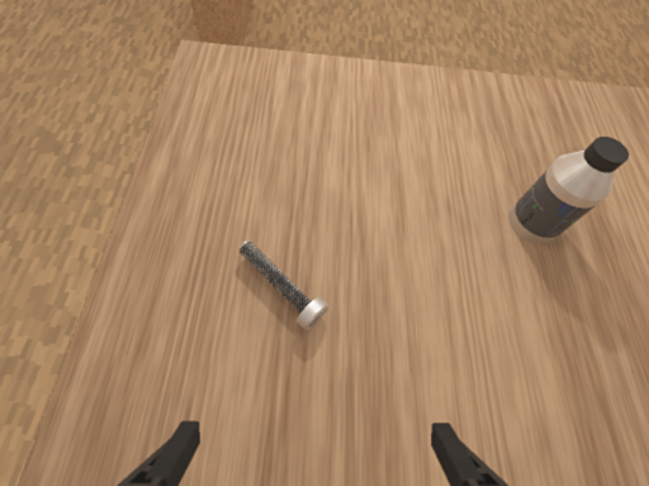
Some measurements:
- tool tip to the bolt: 215 millimetres.
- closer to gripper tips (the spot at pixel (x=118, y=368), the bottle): The spot at pixel (x=118, y=368).
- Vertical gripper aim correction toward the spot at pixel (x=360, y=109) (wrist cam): Up.
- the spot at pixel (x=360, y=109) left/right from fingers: 55 millimetres right.
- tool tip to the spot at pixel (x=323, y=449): 197 millimetres.
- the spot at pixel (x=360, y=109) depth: 495 millimetres.
